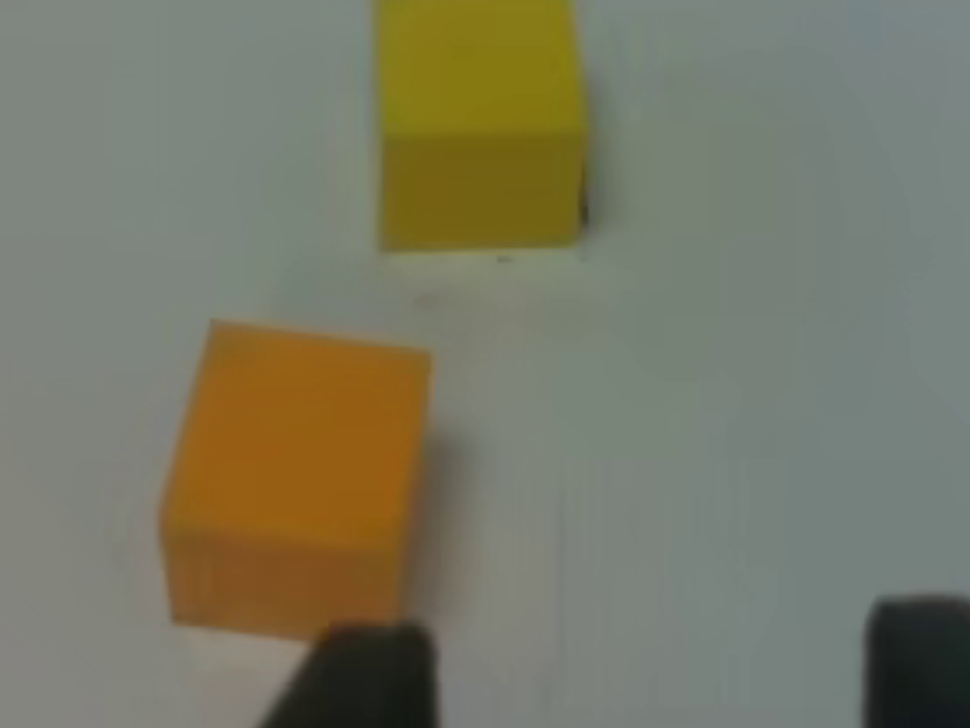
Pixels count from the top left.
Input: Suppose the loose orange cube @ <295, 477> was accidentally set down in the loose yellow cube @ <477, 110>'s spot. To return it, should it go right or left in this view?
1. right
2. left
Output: 2.
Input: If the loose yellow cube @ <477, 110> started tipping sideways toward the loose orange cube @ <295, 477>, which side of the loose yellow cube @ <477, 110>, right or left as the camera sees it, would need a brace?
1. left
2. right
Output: 1.
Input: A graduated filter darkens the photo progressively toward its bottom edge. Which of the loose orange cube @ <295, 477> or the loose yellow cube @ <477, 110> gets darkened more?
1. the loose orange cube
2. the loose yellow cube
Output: 1.
